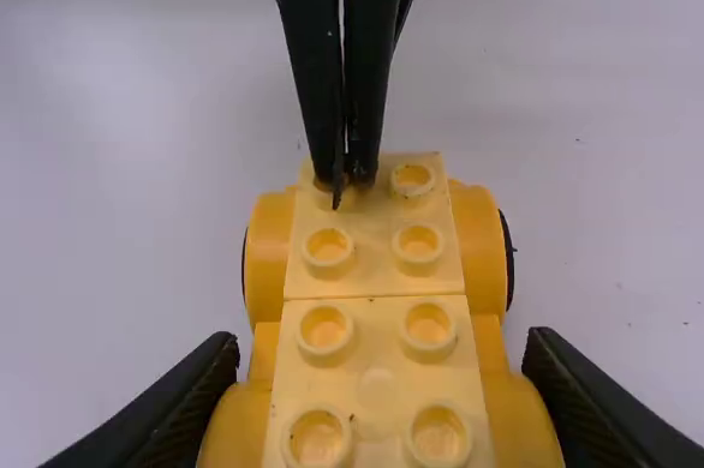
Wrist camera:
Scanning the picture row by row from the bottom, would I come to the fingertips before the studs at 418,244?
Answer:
yes
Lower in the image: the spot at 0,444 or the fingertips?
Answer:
the spot at 0,444
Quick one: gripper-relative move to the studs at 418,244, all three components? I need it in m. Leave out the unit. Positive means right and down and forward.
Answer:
0.006, -0.023, 0.006
